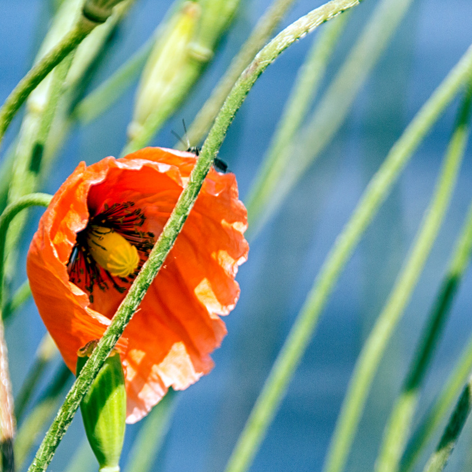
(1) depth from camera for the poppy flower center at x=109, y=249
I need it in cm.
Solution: around 17.8 cm
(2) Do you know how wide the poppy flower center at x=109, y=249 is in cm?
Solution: around 1.6 cm
